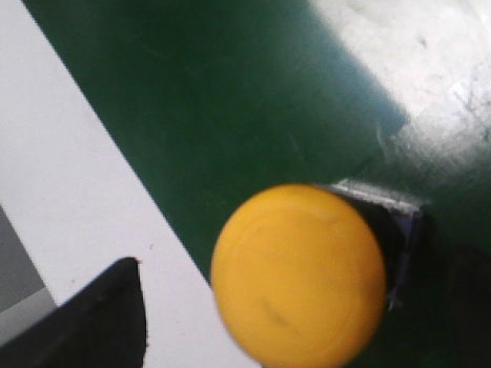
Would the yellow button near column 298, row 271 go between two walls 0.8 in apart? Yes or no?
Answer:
no
